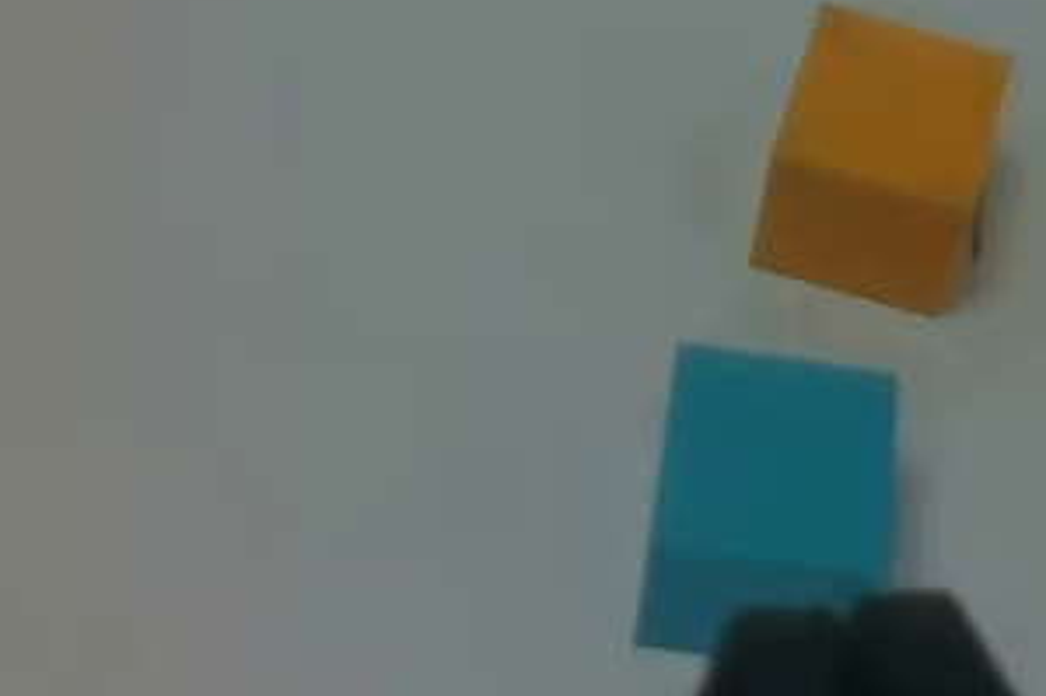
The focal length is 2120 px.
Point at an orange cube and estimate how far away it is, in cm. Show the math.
Position in the image: (883, 148)
Edges: (847, 293), (919, 33)
Span in the image = sqrt((919 - 847)^2 + (293 - 33)^2) = 270 px
Actual span ≈ 5.4 cm
Distance = focal length * actual span / span in the image = 2120 * 5.4 / 270 = 42.4 cm
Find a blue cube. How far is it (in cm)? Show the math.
Position in the image: (774, 498)
Edges: (659, 494), (894, 526)
Span in the image = sqrt((894 - 659)^2 + (526 - 494)^2) = 237 px
Actual span ≈ 4.0 cm
Distance = focal length * actual span / span in the image = 2120 * 4.0 / 237 = 35.8 cm
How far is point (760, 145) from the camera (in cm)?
44.8
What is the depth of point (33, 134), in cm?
42.6
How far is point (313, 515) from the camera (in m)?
0.384
